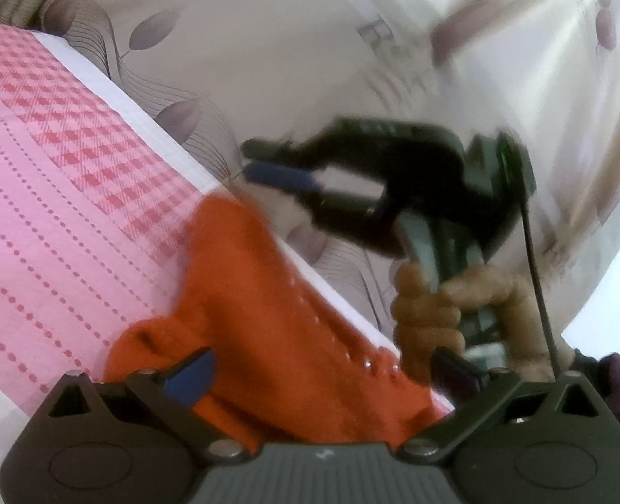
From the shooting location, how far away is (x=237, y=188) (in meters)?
0.42

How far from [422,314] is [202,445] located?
6.22 inches

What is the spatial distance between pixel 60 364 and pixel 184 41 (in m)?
0.43

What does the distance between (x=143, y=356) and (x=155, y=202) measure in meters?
0.16

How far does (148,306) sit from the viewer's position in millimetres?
162

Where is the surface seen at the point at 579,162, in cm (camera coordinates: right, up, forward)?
(46.8, 16.6, 41.9)

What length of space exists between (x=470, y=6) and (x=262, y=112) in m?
0.34

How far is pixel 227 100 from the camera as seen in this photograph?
0.39 m

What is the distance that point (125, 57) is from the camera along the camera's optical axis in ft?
1.16

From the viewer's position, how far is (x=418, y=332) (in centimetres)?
18.9

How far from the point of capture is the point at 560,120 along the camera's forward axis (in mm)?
399

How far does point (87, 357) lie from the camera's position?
4.20 inches

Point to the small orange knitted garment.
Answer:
(257, 312)

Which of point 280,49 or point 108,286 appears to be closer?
point 108,286

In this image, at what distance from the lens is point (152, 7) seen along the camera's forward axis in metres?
0.33

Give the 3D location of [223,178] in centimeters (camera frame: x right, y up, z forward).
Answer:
(-11.4, 9.8, 41.9)

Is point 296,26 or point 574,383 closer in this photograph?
point 574,383

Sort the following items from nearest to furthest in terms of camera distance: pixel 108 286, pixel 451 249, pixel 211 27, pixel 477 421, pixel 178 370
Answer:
pixel 477 421 → pixel 178 370 → pixel 108 286 → pixel 451 249 → pixel 211 27
